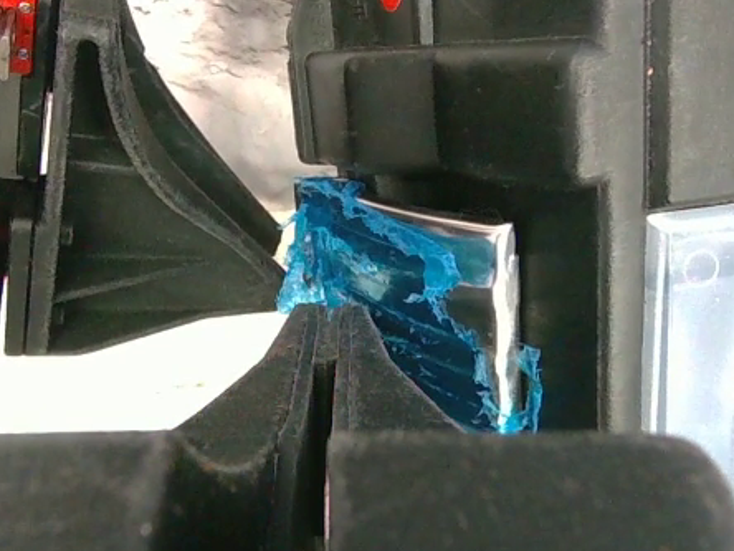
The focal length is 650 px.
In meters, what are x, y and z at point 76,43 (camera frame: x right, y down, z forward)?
(-0.056, -0.045, 0.123)

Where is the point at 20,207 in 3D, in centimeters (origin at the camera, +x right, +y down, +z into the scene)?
(-8.0, -1.6, 14.7)

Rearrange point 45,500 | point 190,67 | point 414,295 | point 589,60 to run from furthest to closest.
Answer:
1. point 190,67
2. point 414,295
3. point 589,60
4. point 45,500

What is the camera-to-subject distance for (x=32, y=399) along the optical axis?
299 millimetres

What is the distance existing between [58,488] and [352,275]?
0.119 meters

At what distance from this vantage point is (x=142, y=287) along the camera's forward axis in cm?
19.0

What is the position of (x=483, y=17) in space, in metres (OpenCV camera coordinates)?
(0.021, -0.046, 0.113)

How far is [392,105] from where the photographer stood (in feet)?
0.435

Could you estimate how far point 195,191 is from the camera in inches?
7.02

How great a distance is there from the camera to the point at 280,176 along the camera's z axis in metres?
0.291

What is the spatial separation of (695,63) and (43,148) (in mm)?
131

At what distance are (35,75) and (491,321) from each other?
105mm

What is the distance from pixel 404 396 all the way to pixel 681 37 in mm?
65

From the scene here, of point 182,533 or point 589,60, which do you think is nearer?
point 182,533

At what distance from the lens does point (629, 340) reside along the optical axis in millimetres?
105

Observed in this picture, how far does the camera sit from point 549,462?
34 mm

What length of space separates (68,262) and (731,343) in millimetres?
153

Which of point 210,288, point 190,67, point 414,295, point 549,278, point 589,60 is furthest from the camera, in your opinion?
point 190,67

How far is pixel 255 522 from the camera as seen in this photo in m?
0.049

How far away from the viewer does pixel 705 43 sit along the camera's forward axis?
92 mm

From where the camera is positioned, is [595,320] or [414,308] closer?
[595,320]

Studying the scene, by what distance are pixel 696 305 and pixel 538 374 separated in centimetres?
3.0

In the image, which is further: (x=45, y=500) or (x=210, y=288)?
(x=210, y=288)
